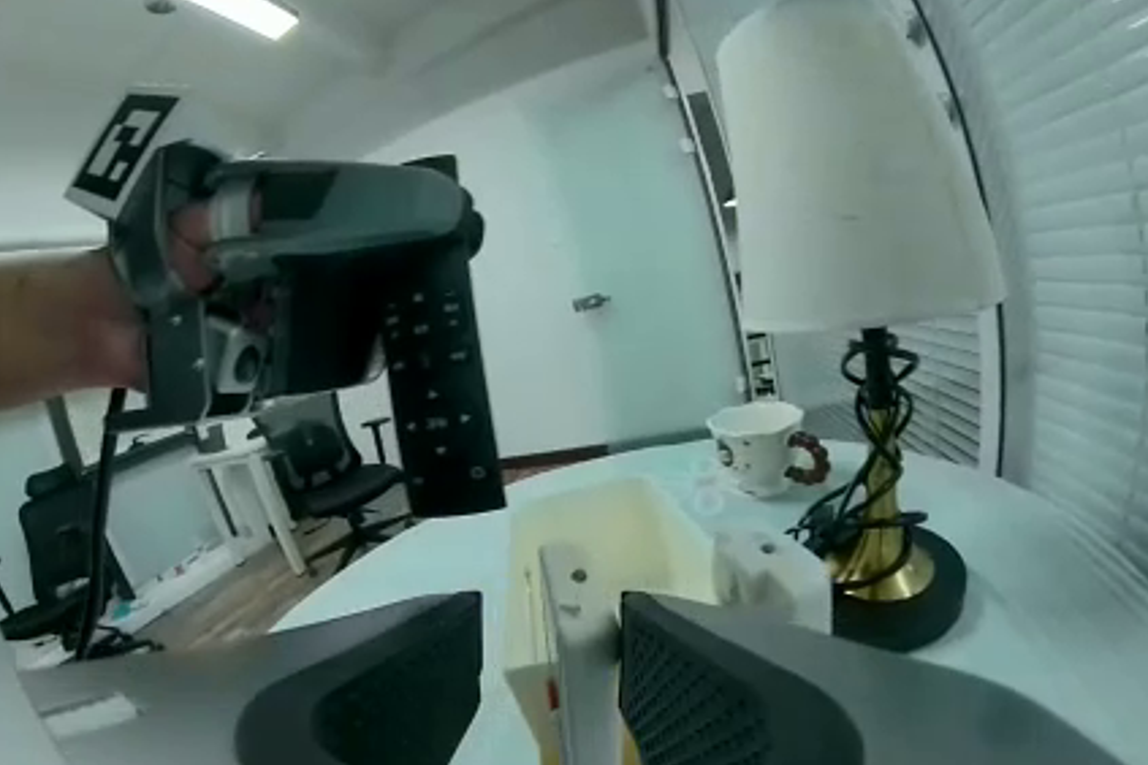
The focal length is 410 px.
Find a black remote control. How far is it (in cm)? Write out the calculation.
Pixel: (435, 367)
Edge pixels: (421, 267), (457, 514)
Size in the image = √((457 − 421)² + (514 − 267)²) = 250 px
Physical size ≈ 10.3 cm
Depth = focal length × physical size / size in the image = 410 × 10.3 / 250 = 16.9 cm
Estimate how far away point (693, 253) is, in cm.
221.1
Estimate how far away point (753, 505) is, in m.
0.41
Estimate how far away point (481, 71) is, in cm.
226.5
